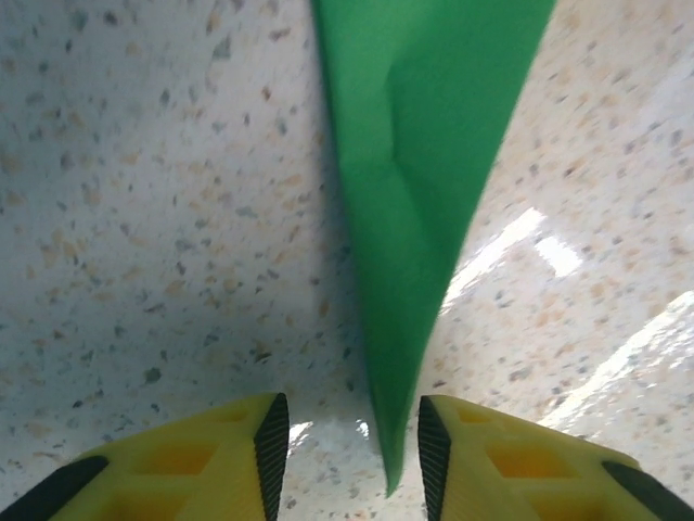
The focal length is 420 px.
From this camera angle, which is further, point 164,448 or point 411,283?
point 411,283

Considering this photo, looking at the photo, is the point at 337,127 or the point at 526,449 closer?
the point at 526,449

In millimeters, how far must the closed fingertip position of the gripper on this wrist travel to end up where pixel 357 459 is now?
20

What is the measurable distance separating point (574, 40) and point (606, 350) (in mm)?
77

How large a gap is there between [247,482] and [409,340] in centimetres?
4.9

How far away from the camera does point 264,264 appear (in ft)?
0.305

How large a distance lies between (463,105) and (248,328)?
0.069 meters

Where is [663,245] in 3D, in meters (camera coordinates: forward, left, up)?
(0.107, -0.081, 0.004)

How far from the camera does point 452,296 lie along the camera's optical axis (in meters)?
0.101

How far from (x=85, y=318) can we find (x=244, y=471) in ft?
0.173

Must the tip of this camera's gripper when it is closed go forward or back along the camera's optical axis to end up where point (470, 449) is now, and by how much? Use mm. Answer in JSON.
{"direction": "back", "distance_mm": 27}

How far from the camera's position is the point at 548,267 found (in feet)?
0.339

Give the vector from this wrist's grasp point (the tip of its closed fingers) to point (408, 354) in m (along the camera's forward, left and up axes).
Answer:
(0.007, -0.013, 0.012)

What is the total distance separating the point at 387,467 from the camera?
0.105 m

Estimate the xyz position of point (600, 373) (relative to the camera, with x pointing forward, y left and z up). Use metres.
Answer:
(0.111, -0.067, -0.030)

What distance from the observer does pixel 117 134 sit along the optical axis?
8.4cm

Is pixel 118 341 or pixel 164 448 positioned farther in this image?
pixel 118 341

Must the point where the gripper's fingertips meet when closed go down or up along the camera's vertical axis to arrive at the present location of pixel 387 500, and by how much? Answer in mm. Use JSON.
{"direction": "down", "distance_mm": 28}

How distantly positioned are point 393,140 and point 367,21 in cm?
2.5

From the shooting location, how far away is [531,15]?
0.092 m

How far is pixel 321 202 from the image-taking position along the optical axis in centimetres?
9.2

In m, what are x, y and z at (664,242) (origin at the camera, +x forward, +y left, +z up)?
(0.107, -0.081, 0.004)

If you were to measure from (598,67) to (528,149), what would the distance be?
2.4 centimetres

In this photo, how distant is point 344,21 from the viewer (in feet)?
0.280

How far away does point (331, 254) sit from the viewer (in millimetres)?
95
